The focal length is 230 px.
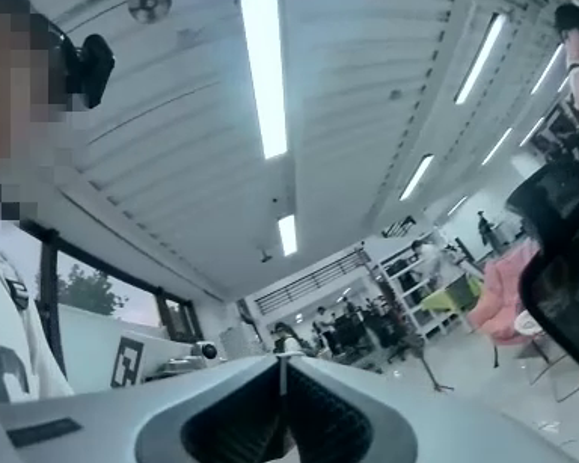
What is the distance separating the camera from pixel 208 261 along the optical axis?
3429 millimetres

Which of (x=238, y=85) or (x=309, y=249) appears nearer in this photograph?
(x=238, y=85)

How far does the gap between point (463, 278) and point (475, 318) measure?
1.171m

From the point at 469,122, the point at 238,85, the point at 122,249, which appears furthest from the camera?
the point at 469,122

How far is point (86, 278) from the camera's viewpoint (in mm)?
1776

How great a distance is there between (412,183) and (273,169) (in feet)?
8.210

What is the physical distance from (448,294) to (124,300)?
13.486ft

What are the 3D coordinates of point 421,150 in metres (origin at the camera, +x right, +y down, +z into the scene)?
(2.002, -1.264, 3.131)

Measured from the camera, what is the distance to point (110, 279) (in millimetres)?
2090

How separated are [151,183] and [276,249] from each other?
8.159 ft

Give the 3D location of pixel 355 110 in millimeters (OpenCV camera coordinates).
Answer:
(711, -1323, 2309)

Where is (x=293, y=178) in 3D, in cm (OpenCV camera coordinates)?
(4.3, -60.5, 258.6)

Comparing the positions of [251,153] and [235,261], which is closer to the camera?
[251,153]

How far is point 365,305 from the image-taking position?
11.862 ft

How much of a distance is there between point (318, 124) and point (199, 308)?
3.168 m

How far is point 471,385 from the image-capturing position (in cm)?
150.8

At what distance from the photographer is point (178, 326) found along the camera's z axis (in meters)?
2.963

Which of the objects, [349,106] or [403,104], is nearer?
[349,106]

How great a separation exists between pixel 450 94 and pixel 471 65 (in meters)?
0.529

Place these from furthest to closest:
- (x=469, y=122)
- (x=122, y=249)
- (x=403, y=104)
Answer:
(x=469, y=122)
(x=403, y=104)
(x=122, y=249)

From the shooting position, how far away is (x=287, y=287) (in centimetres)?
403.2

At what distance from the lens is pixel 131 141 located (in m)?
1.527

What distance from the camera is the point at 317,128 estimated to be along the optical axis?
230.1 centimetres
